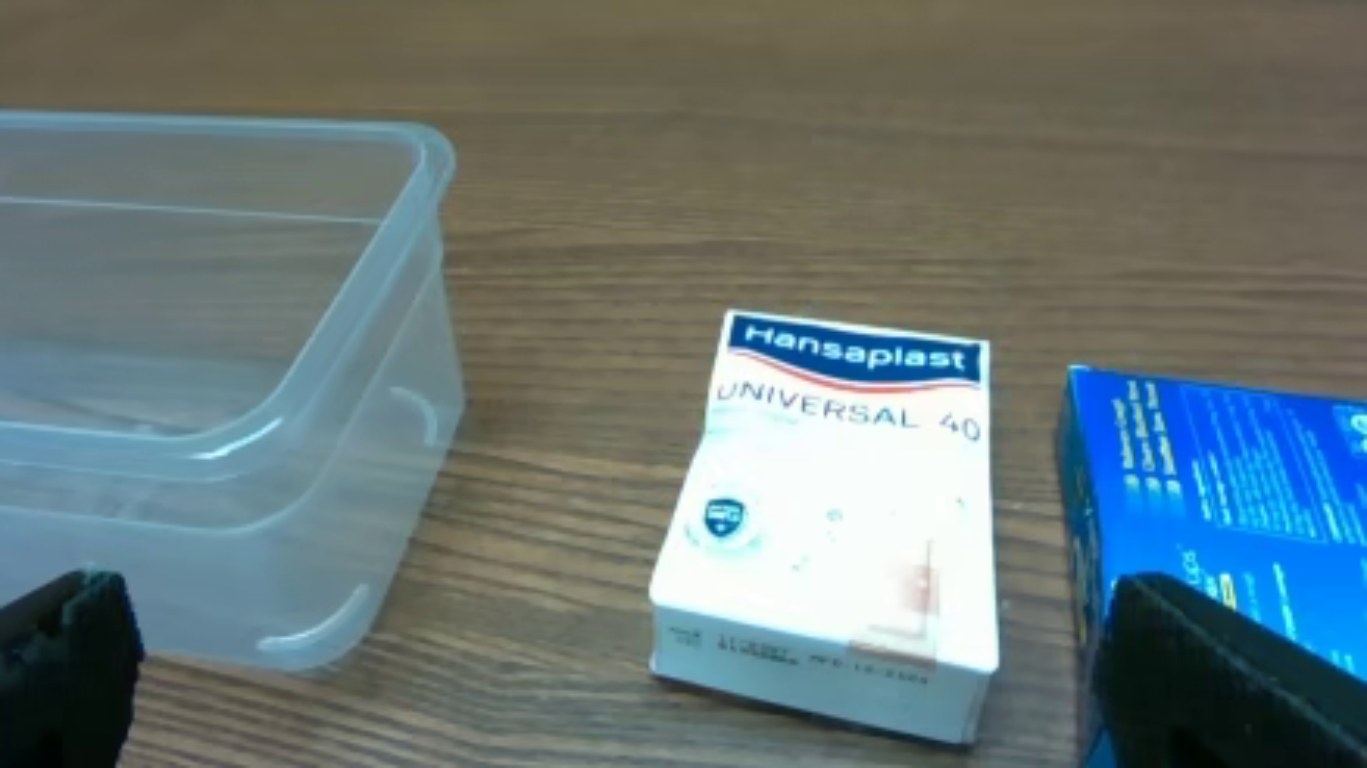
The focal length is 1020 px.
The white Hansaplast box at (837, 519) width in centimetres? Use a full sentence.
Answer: Edge to edge, the white Hansaplast box at (837, 519) spans 7.5cm.
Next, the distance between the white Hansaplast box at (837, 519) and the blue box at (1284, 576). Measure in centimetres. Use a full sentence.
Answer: A string stretched from the white Hansaplast box at (837, 519) to the blue box at (1284, 576) would measure 10.2cm.
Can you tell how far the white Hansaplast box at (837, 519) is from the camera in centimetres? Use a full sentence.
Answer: The camera is separated from the white Hansaplast box at (837, 519) by 25.0cm.
